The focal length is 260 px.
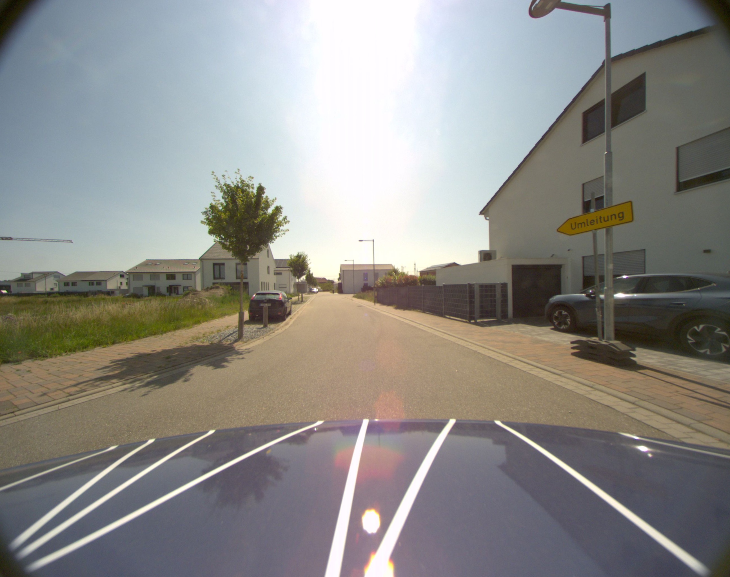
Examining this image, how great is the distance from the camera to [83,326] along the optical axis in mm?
8590

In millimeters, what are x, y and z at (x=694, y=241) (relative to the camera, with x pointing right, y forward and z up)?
(9100, 7121, 1397)

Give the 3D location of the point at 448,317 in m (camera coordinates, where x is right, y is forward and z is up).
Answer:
(3.60, 11.21, -1.13)

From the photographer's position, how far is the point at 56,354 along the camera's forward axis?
6.38m

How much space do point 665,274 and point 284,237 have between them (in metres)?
12.5

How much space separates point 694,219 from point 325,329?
1184cm

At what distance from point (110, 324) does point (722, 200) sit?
739 inches

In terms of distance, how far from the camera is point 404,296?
17634 mm

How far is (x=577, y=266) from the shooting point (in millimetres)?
10300

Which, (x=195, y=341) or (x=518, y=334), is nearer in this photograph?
(x=518, y=334)

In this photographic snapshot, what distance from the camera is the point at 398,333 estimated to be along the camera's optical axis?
29.3 feet

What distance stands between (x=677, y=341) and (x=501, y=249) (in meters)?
10.2

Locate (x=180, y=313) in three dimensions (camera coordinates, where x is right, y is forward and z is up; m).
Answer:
(-8.75, 12.03, -1.03)

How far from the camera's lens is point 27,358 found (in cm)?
605

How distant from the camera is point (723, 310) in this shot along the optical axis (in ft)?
14.2

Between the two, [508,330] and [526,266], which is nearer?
[508,330]

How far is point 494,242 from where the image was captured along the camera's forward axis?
49.1 feet

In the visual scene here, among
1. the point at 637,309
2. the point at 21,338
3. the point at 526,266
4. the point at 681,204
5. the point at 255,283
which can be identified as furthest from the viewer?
the point at 255,283

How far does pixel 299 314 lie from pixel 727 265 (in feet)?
55.5

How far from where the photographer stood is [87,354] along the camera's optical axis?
6761mm

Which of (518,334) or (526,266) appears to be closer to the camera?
(518,334)

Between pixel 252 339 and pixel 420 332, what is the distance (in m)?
5.74

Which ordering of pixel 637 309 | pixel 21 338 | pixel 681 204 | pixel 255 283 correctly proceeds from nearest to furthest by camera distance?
pixel 637 309, pixel 21 338, pixel 681 204, pixel 255 283
